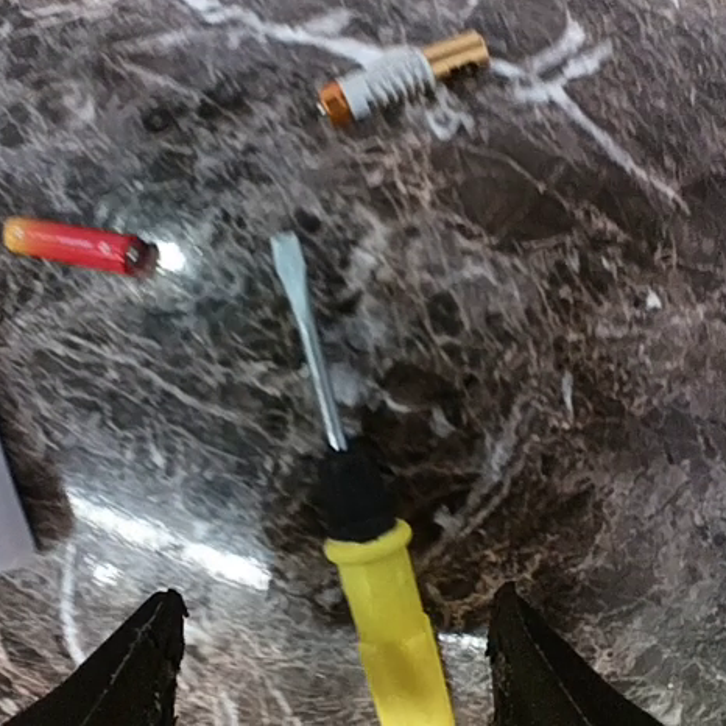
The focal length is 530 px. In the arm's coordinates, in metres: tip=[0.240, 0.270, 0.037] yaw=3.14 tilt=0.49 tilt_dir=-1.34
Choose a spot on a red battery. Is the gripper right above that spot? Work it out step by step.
Red battery: pixel (53, 242)
Spot straight below the gripper: (344, 595)
Error right in the picture ≈ -0.076 m
Error up in the picture ≈ 0.083 m
Picture right, in the arm's axes = (cos(yaw), sin(yaw)) = (cos(3.14), sin(3.14)) = (-1.000, 0.002)
Picture up, in the arm's axes = (-sin(yaw), cos(yaw)) = (-0.002, -1.000)
Move = error right × picture right + error up × picture up = -0.076 × (-1.000, 0.002) + 0.083 × (-0.002, -1.000) = (0.076, -0.083) m
Goal = tip + move = (0.240, 0.270) + (0.076, -0.083) = (0.316, 0.187) m
Length of the move = √(0.076² + (-0.083)²) = 0.113 m
Lined up (within 0.02 m)? 0.113 ≥ 0.02, so no
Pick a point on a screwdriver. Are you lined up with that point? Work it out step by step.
Screwdriver: pixel (368, 539)
Spot straight below the gripper: (344, 595)
Error right in the picture ≈ 0.005 m
Error up in the picture ≈ 0.013 m
Picture right, in the arm's axes = (cos(yaw), sin(yaw)) = (cos(3.14), sin(3.14)) = (-1.000, 0.002)
Picture up, in the arm's axes = (-sin(yaw), cos(yaw)) = (-0.002, -1.000)
Move = error right × picture right + error up × picture up = 0.005 × (-1.000, 0.002) + 0.013 × (-0.002, -1.000) = (-0.005, -0.013) m
Goal = tip + move = (0.240, 0.270) + (-0.005, -0.013) = (0.235, 0.257) m
Length of the move = √((-0.005)² + (-0.013)²) = 0.014 m
Lined up (within 0.02 m)? 0.014 < 0.02, so yes
